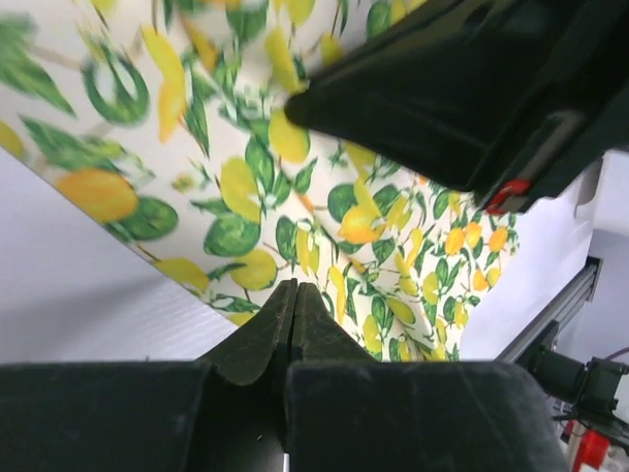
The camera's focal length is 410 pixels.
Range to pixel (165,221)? Roughly 13.7 centimeters
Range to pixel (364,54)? Roughly 14.3 centimeters
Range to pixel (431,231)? Roughly 26.9 centimeters
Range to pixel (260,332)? Roughly 9.4 centimeters
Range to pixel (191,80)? Roughly 12.8 centimeters
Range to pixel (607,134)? Roughly 12.2 centimeters
